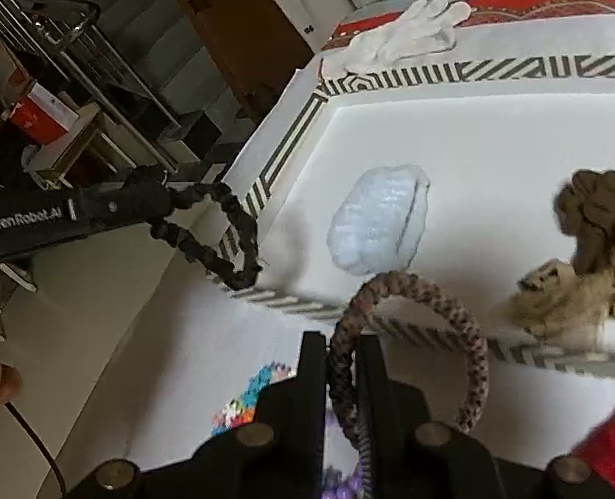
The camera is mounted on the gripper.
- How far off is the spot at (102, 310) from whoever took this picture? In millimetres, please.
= 1994
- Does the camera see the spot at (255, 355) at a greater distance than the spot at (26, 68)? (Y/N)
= N
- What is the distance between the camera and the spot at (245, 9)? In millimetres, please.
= 1009
